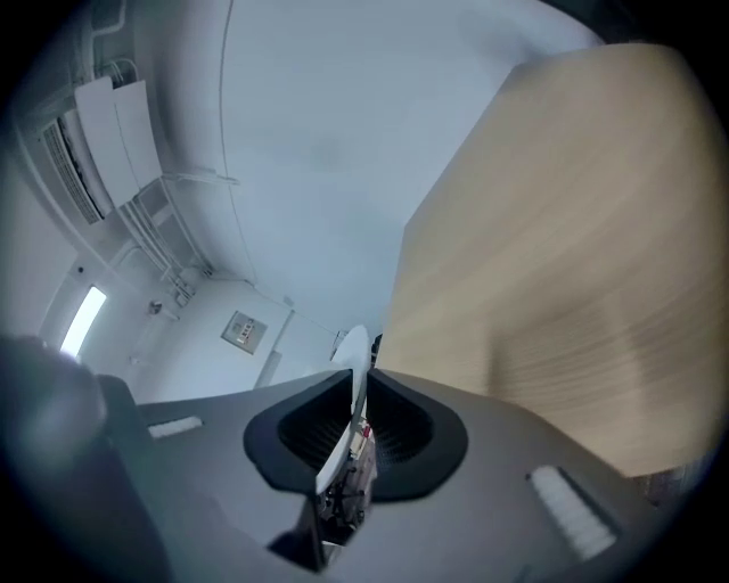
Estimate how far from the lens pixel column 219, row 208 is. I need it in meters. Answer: 1.169m.
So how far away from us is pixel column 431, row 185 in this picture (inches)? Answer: Maybe 28.7in.
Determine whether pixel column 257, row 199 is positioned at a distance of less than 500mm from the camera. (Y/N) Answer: N.
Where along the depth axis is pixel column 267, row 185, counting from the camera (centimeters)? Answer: It's about 93.1cm away.
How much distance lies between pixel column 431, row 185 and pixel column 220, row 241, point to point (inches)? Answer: I get 82.3in.
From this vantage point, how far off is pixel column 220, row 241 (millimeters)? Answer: Its depth is about 1548mm.
